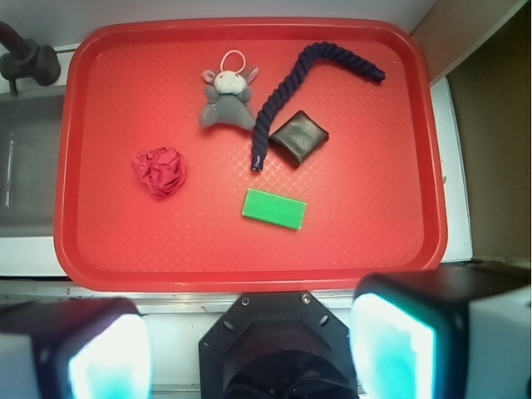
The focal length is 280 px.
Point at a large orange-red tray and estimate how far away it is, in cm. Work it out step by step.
Location: (92, 248)
Opposite edges: (60, 155), (437, 155)
Apparent size = 437 - 60 = 377 px
Physical size ≈ 39.8 cm
Distance = focal length · physical size / apparent size = 280 · 39.8 / 377 = 29.6 cm
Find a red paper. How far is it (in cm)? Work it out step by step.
Location: (160, 171)
Opposite edges: (154, 149), (166, 196)
Apparent size = √((166 - 154)² + (196 - 149)²) = 49 px
Physical size ≈ 4.7 cm
Distance = focal length · physical size / apparent size = 280 · 4.7 / 49 = 26.9 cm
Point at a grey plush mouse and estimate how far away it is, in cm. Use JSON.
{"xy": [227, 98], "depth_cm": 26.5}
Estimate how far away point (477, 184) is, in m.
0.294
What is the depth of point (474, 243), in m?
0.299
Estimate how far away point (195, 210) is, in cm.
28.1
